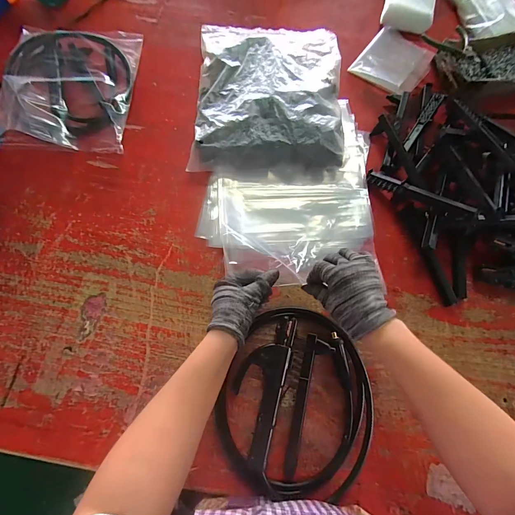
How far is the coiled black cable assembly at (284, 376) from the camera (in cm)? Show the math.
Endpoints: (294, 307), (294, 499)
Real size ≈ 27.2 cm
Size in the image = 499 - 307 = 192 px
Focal length ≈ 300 px
Depth = focal length × real size / size in the image = 300 × 27.2 / 192 = 42.5 cm
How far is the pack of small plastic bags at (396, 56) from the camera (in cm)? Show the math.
Endpoints: (365, 47), (422, 79)
Real size ≈ 14.4 cm
Size in the image = √((422 - 365)² + (79 - 47)²) = 65 px
Depth = focal length × real size / size in the image = 300 × 14.4 / 65 = 66.5 cm
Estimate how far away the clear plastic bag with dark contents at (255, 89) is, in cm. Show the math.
Endpoints: (196, 111), (340, 111)
Real size ≈ 28.7 cm
Size in the image = 340 - 196 = 144 px
Depth = focal length × real size / size in the image = 300 × 28.7 / 144 = 59.8 cm
